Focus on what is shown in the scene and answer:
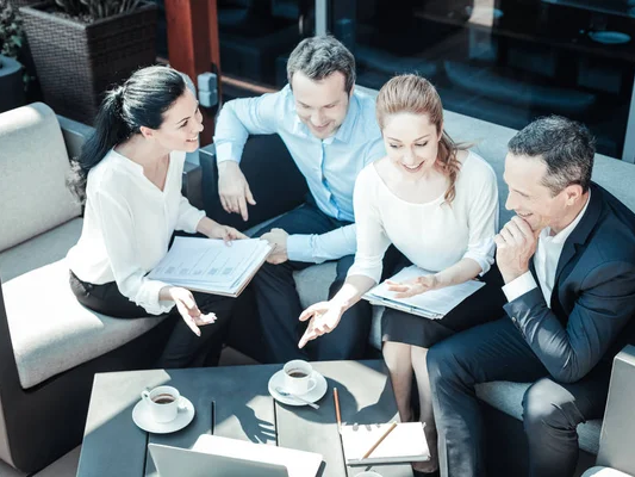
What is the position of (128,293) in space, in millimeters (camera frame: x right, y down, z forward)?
(-578, 169, 2805)

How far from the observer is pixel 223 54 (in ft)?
17.8

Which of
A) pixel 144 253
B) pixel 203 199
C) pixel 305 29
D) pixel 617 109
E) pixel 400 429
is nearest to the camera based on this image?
pixel 400 429

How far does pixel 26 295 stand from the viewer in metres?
2.99

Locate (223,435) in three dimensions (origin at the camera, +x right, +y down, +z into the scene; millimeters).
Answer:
(-234, 491, 2286)

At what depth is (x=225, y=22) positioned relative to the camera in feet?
17.5

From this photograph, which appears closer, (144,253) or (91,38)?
(144,253)

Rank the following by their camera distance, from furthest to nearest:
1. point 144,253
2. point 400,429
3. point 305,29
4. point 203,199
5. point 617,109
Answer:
1. point 305,29
2. point 617,109
3. point 203,199
4. point 144,253
5. point 400,429

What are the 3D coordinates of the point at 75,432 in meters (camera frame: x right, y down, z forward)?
(-0.78, 0.62, 2.96)

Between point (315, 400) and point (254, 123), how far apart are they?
4.33 feet

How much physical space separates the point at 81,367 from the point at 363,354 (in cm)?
90

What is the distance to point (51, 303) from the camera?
116 inches

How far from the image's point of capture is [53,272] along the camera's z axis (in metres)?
3.11

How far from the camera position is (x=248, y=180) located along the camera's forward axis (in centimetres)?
340

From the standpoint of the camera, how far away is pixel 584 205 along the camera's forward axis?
244 cm

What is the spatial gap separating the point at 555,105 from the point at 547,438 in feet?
7.45

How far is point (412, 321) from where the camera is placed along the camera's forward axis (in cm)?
269

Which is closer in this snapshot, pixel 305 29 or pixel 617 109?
pixel 617 109

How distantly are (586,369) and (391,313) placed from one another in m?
0.61

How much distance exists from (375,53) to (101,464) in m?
3.14

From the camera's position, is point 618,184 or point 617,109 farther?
point 617,109

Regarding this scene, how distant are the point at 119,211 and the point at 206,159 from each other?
26.5 inches

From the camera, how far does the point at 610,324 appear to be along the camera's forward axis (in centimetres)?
233
